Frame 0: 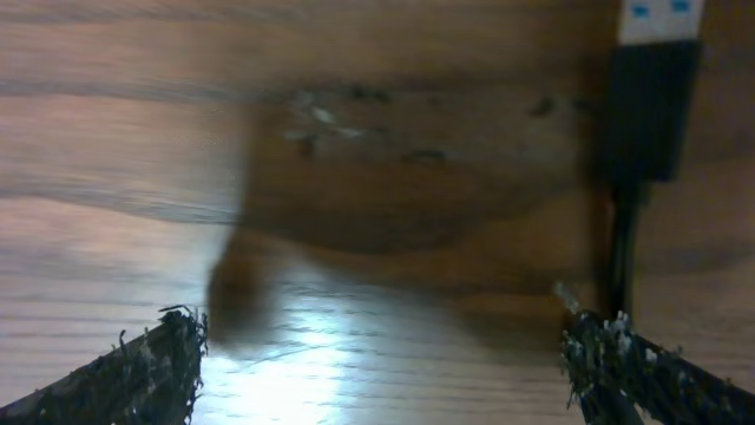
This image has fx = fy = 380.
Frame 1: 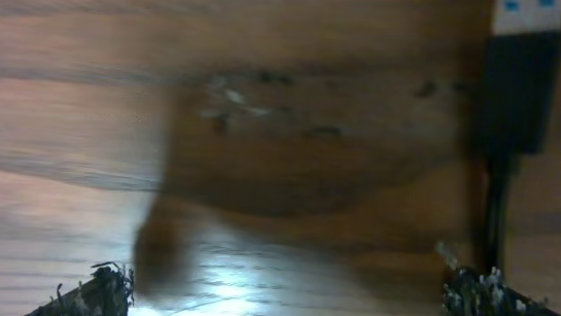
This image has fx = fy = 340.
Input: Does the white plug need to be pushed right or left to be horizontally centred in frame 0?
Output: left
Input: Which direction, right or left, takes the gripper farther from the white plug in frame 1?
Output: left
